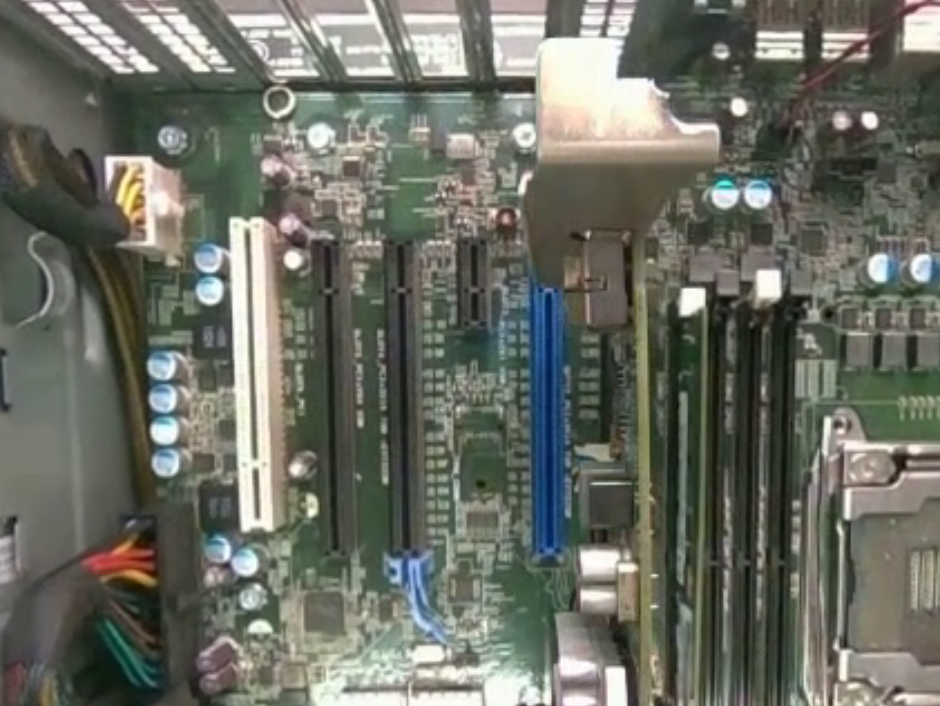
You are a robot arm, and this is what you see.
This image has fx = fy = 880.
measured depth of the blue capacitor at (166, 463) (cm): 25
